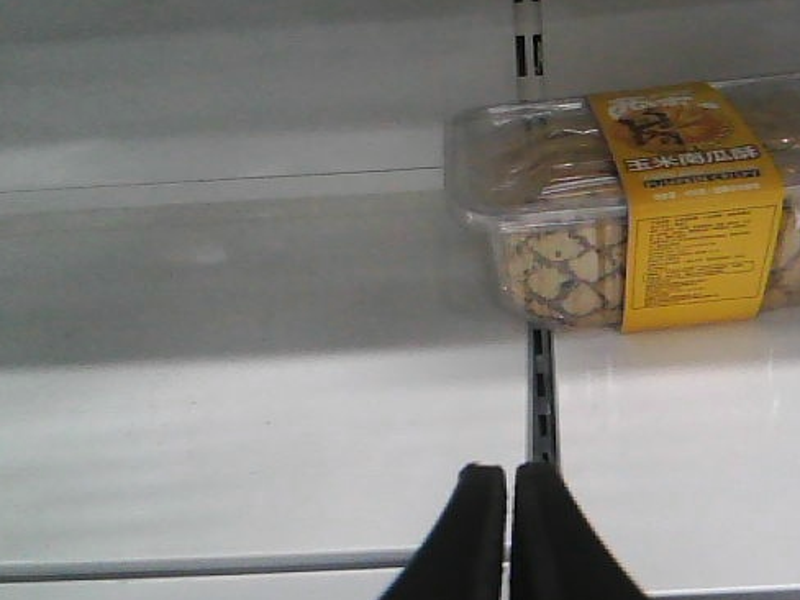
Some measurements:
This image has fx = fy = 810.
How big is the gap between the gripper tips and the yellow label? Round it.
29 cm.
